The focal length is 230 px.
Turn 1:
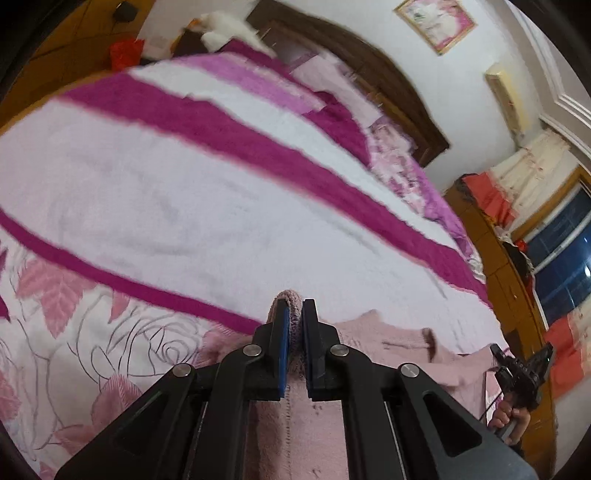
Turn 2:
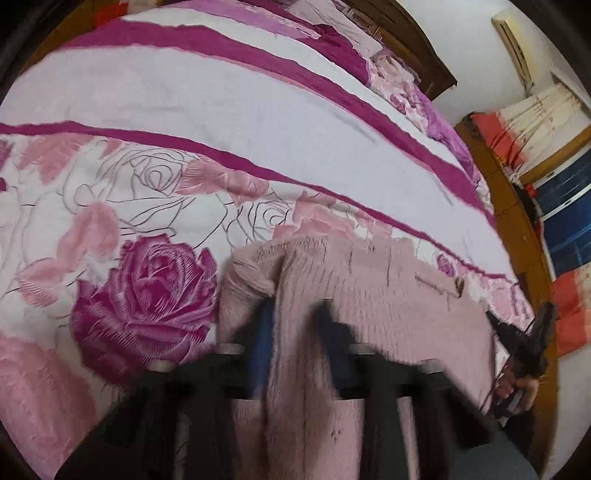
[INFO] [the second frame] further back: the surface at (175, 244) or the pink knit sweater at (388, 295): the pink knit sweater at (388, 295)
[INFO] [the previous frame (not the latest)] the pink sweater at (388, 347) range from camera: 9.8 inches
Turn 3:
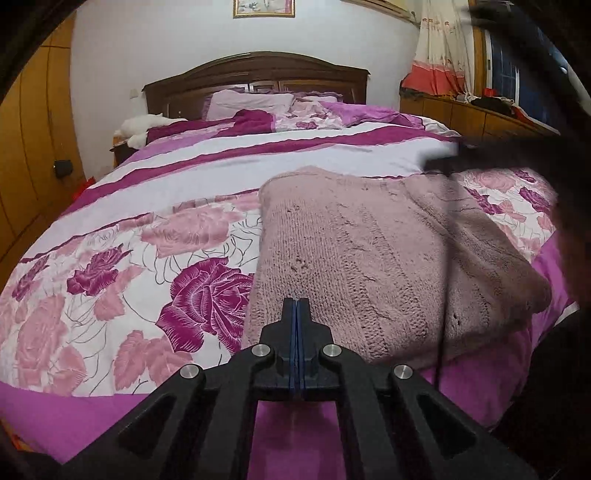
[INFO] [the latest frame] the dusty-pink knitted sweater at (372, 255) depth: 5.7 inches
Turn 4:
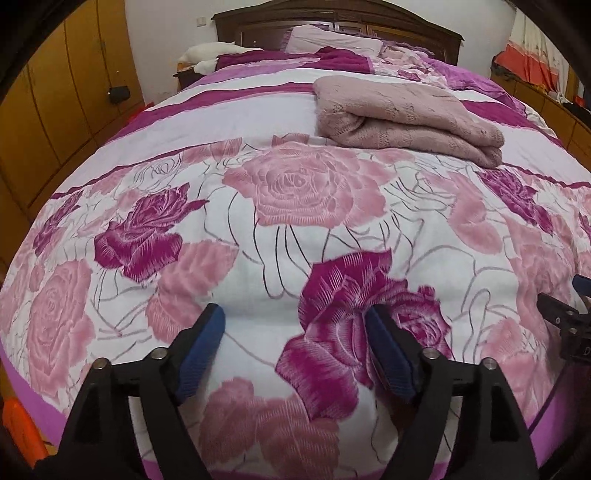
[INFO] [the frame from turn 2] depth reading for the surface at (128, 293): 3.4 inches
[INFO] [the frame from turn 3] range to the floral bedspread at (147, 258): 7.8 inches
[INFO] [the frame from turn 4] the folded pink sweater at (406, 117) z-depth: 7.2 inches
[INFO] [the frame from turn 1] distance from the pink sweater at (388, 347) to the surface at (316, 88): 60.6 inches
